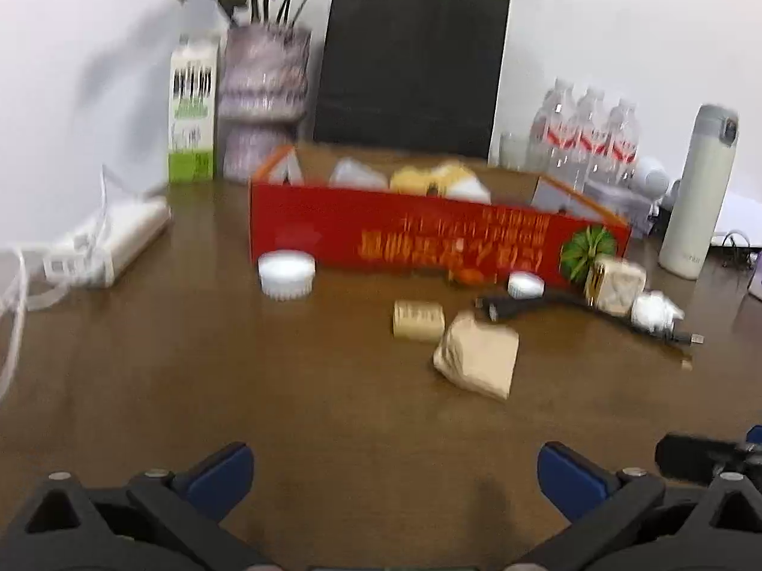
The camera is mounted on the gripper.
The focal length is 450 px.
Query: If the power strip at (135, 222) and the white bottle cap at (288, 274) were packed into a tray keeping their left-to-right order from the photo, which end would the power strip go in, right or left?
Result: left
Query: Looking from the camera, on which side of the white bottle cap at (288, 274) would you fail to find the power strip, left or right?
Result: right
